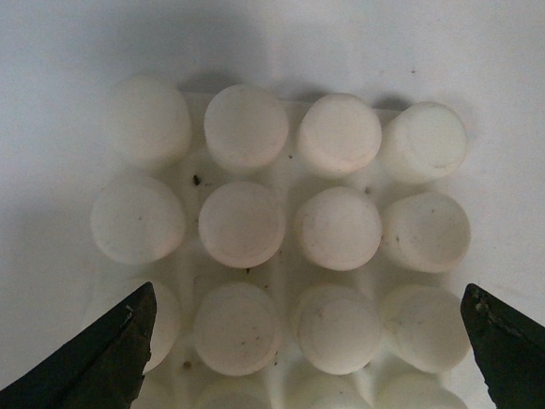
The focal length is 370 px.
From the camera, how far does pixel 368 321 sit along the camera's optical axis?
11.5 cm

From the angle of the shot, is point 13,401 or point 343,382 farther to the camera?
point 343,382

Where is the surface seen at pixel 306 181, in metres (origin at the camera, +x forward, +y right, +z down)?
(0.134, 0.012, -0.008)

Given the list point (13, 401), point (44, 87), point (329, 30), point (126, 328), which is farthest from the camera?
point (329, 30)

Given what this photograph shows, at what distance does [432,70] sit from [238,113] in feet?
0.328

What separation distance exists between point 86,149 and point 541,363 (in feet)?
0.495

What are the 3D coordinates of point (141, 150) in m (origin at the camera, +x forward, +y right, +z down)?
(0.116, -0.041, -0.017)

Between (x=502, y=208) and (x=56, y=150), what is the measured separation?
0.180 m

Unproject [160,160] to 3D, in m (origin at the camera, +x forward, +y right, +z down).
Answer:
(0.121, -0.036, -0.014)

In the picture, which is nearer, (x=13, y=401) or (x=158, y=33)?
(x=13, y=401)

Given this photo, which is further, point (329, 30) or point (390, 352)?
point (329, 30)

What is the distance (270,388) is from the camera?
0.402 feet

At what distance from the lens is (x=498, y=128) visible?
165 mm

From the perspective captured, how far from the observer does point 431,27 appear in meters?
0.170

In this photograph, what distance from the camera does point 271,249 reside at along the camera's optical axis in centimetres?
11.4

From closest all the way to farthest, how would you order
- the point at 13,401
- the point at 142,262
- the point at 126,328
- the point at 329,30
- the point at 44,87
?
1. the point at 13,401
2. the point at 126,328
3. the point at 142,262
4. the point at 44,87
5. the point at 329,30

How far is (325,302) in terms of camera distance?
116mm

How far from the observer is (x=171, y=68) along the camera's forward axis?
0.495ft

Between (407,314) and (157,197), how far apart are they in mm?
88

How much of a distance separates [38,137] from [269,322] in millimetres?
110

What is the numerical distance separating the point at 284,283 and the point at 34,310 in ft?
0.291

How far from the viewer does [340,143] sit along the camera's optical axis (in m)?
0.123

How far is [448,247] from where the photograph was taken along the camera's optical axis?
124mm
